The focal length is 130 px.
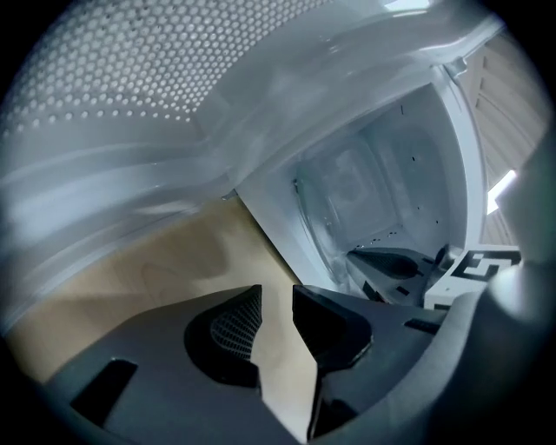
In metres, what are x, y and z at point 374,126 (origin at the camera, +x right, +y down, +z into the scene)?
(0.182, -0.182, 0.184)

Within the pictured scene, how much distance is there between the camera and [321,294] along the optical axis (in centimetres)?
7.7

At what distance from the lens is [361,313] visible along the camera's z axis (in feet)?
0.16

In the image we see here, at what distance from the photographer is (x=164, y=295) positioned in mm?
64

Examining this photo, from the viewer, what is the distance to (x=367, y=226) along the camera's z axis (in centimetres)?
34.8

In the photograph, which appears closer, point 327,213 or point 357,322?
point 357,322

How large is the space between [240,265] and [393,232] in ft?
1.30

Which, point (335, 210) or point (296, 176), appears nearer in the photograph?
point (296, 176)

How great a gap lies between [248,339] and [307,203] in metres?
0.21

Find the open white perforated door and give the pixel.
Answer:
(156, 95)

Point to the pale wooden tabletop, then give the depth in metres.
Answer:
[165, 260], 0.074 metres

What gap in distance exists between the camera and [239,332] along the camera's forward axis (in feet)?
0.24

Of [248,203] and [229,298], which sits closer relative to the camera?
[229,298]

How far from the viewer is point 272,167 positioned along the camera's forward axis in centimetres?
10.6

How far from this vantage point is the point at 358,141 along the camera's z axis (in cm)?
26.4

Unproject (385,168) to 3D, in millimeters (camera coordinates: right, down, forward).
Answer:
(253, -128, 250)

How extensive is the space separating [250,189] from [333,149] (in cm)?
28.1

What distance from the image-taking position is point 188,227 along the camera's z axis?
0.322 feet

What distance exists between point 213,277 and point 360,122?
33.0cm
